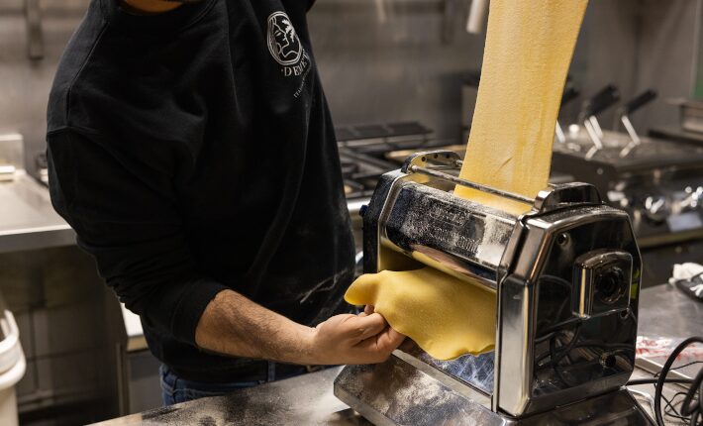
The image puts the yellow pasta sheet at (x=432, y=310) at a depth of 1.85 m.
Judging by eye, point (x=204, y=324) is 2.11 m from the camera.
The actual distance between the yellow pasta sheet at (x=432, y=310) and point (x=204, y=324) is close to 0.44 m.
The estimated distance from point (x=167, y=176) to point (x=496, y=38) is 0.62 m.
The distance from the camera to point (x=102, y=155) is 2.08 m.
Depth-wise, of point (x=496, y=38) and point (x=167, y=176), the nearer is point (x=496, y=38).
